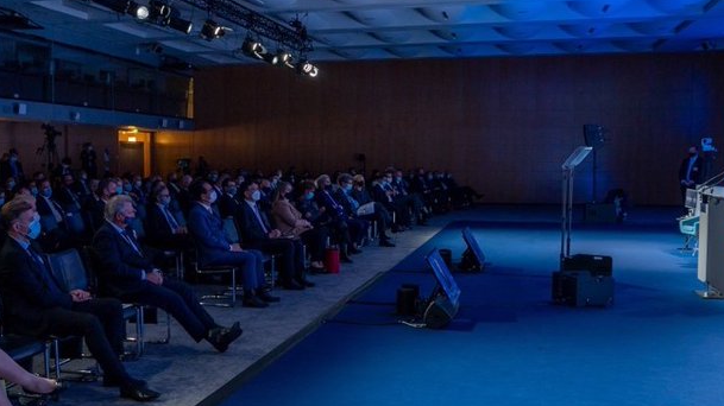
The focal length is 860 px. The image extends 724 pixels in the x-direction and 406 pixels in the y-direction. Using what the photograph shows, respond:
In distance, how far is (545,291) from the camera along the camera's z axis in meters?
9.59

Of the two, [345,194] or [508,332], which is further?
[345,194]

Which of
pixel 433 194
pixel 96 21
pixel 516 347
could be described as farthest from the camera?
pixel 433 194

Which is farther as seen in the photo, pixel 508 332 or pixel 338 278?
pixel 338 278

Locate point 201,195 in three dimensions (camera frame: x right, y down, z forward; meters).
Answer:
(-1.57, -0.08, 8.30)

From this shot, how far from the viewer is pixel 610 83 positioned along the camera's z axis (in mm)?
23526

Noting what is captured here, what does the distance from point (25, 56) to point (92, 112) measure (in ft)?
8.05

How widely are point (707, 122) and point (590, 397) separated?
19.4 metres

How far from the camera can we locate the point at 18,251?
16.7ft

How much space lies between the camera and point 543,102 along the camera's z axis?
2382cm

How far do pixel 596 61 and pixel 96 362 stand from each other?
2010cm

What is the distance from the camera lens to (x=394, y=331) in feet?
24.1

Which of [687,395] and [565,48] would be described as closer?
[687,395]

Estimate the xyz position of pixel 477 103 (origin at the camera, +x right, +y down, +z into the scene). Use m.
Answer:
(3.10, -2.71, 24.22)

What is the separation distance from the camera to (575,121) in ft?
77.7

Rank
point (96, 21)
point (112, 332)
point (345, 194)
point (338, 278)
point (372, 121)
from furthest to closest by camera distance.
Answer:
point (372, 121), point (96, 21), point (345, 194), point (338, 278), point (112, 332)

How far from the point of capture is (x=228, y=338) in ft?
21.0

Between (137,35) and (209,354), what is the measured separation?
567 inches

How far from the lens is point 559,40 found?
2079 cm

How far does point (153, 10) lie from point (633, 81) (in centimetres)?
1540

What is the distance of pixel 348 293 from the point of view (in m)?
9.16

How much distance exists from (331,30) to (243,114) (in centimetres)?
752

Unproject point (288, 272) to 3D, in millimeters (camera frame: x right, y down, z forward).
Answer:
(-822, 768, 9418)
